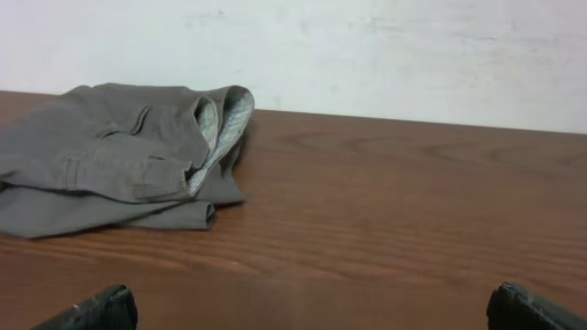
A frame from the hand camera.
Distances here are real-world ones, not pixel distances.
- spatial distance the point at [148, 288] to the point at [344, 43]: 42.2 cm
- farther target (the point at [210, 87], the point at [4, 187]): The point at [210, 87]
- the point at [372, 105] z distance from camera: 60.2 cm
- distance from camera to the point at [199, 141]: 44.0 cm
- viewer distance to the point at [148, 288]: 30.1 cm
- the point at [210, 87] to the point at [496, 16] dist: 43.8 cm
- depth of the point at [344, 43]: 55.6 cm
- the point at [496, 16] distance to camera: 51.7 cm
